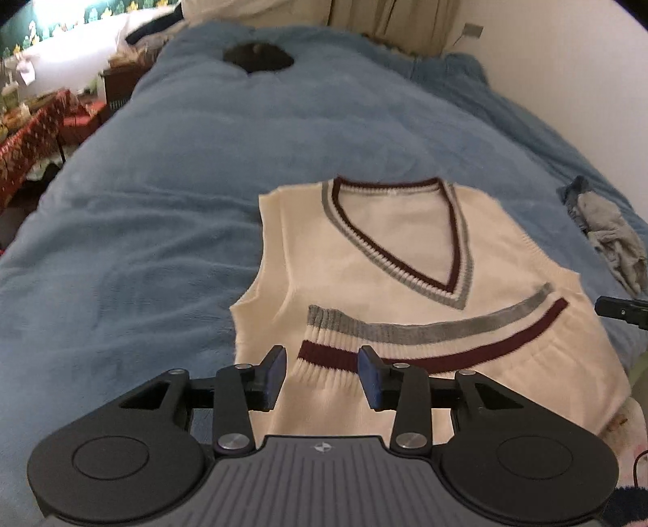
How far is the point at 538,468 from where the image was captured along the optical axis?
0.139ft

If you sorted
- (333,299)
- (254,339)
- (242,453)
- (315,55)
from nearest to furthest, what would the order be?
(242,453)
(254,339)
(333,299)
(315,55)

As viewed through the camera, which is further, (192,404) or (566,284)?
(566,284)

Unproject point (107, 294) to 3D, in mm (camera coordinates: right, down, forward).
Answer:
(-175, 9, 202)

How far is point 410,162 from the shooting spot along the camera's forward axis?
0.446 meters

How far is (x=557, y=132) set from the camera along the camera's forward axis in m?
0.846

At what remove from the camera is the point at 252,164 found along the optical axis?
1.278 ft

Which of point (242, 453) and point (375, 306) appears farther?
point (375, 306)

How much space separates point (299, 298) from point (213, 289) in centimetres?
7.1

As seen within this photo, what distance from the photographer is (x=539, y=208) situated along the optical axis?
16.28 inches

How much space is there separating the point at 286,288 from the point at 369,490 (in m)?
0.215

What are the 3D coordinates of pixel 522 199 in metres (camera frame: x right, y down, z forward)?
(0.341, -0.141, 0.422)

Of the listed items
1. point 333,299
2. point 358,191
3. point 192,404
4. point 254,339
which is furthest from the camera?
point 358,191

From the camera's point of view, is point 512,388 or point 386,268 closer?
point 512,388

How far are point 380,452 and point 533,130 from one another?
52.14 inches

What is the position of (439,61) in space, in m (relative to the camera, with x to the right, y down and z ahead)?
(0.656, -1.241, 1.268)

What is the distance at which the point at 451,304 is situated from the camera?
0.281 metres

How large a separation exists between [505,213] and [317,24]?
165.0 centimetres

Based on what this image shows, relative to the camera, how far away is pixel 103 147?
38.2 cm

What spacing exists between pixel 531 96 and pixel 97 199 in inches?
67.19

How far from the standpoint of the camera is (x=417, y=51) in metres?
1.445

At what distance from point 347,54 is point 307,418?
1305 millimetres

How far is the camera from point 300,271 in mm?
275
